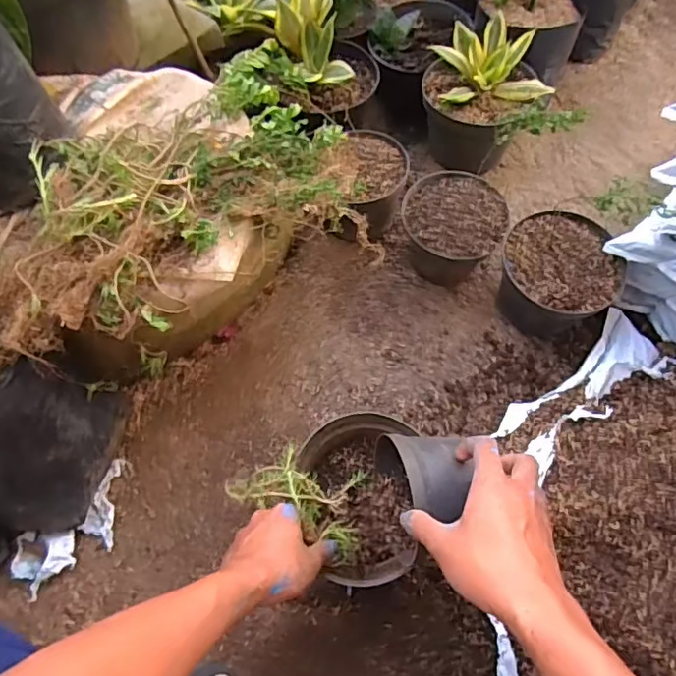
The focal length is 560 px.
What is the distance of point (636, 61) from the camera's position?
103.9 cm

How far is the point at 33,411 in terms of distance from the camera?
59.0 cm

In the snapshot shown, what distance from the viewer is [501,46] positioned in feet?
2.667

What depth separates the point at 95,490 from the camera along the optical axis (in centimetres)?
69.4

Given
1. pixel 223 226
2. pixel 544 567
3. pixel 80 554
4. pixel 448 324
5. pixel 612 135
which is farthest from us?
pixel 612 135

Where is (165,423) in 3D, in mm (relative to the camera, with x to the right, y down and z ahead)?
(-231, 115, 749)

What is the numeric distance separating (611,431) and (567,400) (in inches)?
2.82

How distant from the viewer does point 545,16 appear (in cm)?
85.6

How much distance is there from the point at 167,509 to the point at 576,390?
0.543 metres

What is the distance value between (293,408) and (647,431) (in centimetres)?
43.0

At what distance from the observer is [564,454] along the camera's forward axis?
2.071ft

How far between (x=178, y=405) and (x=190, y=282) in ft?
0.753

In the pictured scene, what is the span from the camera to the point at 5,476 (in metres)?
0.590

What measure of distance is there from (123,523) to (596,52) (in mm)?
1117

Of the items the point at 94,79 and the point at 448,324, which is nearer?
the point at 94,79

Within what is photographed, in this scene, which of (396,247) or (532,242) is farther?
(396,247)

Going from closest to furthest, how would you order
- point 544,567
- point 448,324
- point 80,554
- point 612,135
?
point 544,567 → point 80,554 → point 448,324 → point 612,135

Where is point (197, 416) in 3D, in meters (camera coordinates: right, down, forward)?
(-0.189, 0.106, 0.754)

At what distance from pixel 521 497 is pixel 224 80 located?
1.801ft

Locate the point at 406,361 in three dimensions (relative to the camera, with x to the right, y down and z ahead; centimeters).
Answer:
(9.7, 3.3, 79.1)

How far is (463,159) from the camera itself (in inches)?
35.19

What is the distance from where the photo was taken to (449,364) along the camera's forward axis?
0.790 meters

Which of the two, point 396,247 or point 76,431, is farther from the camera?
point 396,247
